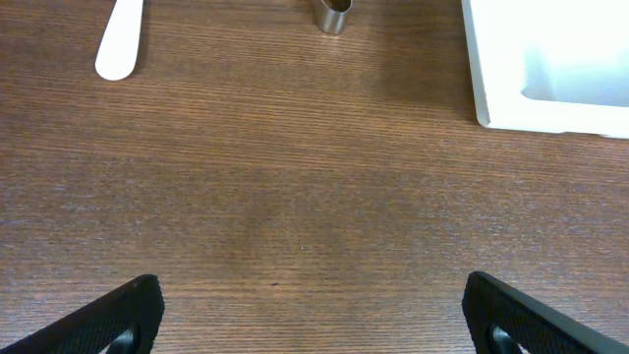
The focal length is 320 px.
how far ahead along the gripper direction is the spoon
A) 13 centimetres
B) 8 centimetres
A

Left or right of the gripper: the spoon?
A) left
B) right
A

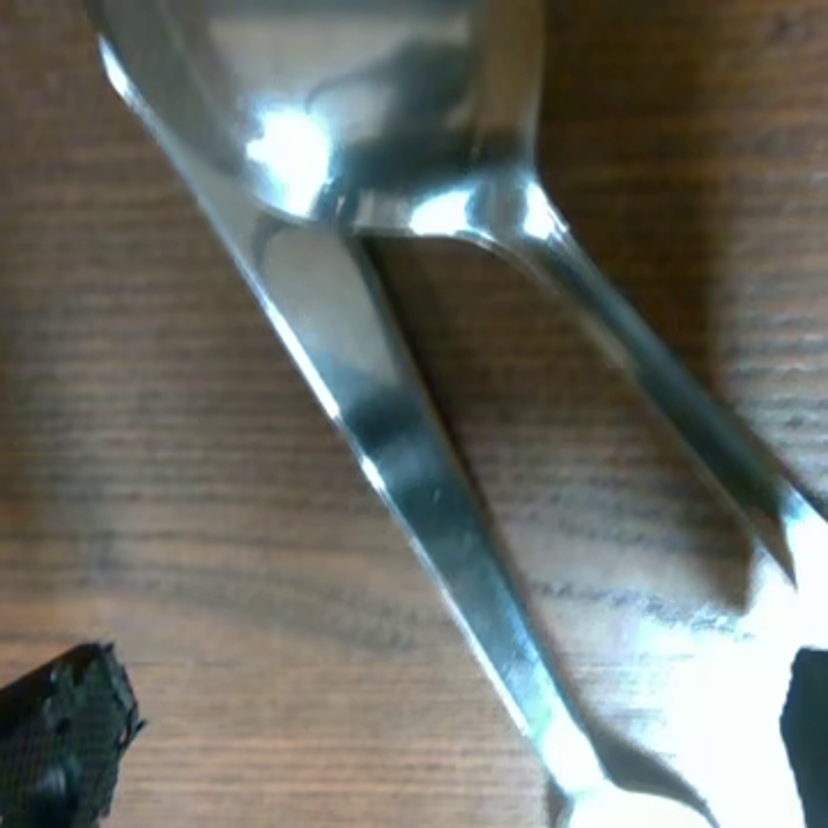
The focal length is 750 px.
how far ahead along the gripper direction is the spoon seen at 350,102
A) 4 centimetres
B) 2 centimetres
B

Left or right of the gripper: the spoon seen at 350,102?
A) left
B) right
A

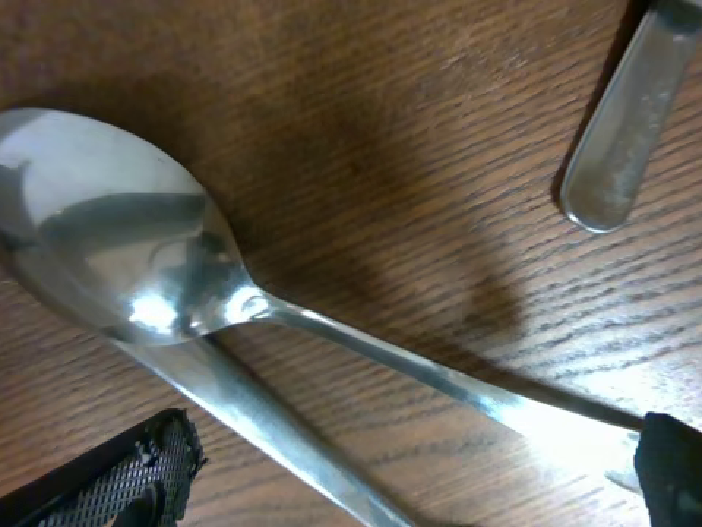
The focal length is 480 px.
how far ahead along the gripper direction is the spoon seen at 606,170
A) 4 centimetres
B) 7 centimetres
A

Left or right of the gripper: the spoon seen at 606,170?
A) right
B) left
A

